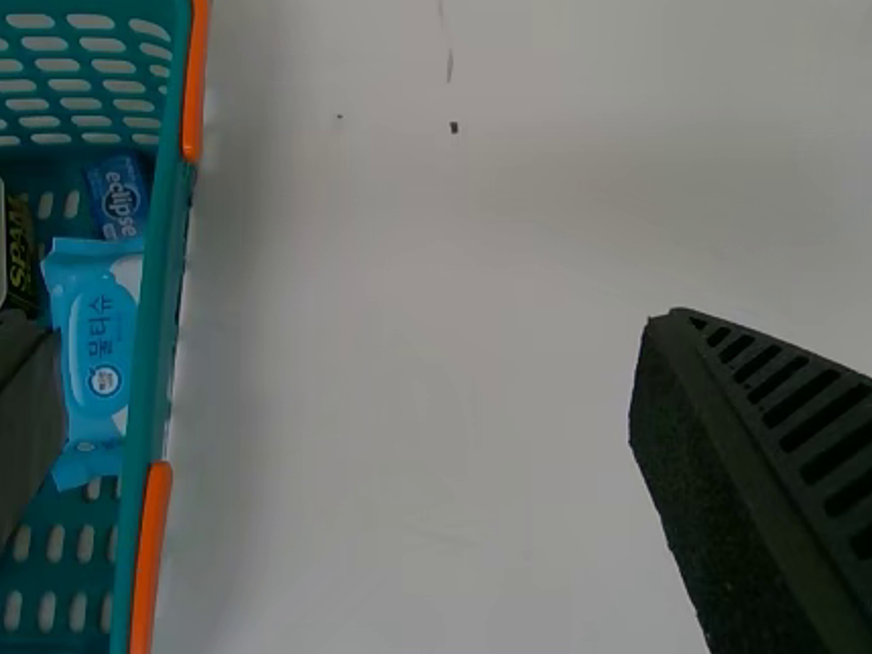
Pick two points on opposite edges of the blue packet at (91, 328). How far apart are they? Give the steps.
True span ≈ 14.1 cm
Endpoints: (91, 240), (91, 478)
Span in pixels = 478 - 240 = 238 px
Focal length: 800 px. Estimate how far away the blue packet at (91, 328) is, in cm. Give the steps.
Depth = focal length * true span / span in pixels = 800 * 14.1 / 238 = 47.4 cm
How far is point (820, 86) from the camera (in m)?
0.40
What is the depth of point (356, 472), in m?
0.34
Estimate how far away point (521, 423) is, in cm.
35.0
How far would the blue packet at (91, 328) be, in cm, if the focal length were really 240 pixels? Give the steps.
Depth = focal length * true span / span in pixels = 240 * 14.1 / 238 = 14.2 cm
